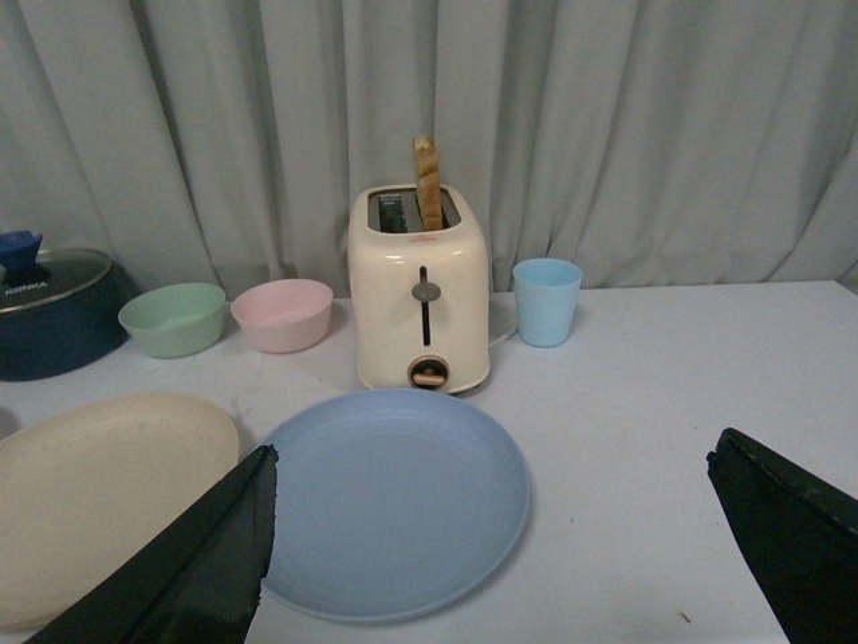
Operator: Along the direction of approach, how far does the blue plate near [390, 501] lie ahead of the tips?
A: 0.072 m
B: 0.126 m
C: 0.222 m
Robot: C
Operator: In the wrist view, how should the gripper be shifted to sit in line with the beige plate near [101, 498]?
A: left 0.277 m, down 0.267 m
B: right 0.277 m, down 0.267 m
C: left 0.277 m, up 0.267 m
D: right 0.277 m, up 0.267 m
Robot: A
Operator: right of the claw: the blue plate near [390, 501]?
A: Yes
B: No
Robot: B
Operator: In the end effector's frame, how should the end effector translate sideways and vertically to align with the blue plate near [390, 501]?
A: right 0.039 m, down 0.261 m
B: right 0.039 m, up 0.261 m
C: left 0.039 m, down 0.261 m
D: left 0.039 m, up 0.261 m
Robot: C
